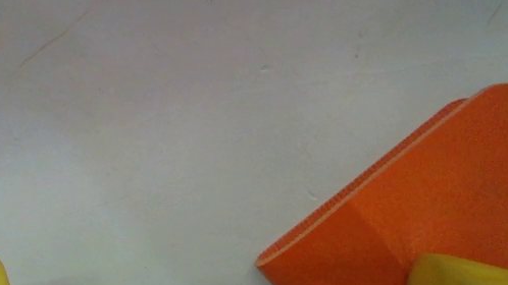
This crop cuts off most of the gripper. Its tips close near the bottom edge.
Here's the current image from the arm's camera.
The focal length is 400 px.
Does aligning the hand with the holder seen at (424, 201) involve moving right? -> Yes.
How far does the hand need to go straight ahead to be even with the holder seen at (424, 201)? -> About 6 millimetres along the axis.
